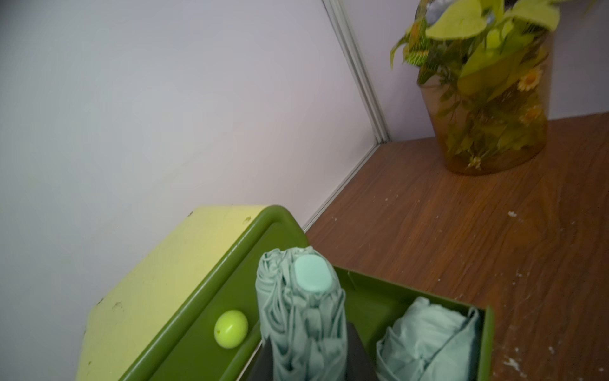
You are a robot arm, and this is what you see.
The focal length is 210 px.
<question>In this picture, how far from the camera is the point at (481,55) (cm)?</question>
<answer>Approximately 27.1 centimetres.</answer>
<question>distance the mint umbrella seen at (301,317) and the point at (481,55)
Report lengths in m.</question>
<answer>Approximately 0.367 metres.</answer>
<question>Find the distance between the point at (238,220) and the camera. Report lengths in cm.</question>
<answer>Approximately 19.7 centimetres.</answer>
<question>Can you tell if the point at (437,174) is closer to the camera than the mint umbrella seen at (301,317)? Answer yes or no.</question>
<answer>No.</answer>
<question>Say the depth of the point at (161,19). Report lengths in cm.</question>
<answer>Approximately 36.6 centimetres.</answer>
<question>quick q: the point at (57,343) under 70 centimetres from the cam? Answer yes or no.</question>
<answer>Yes.</answer>
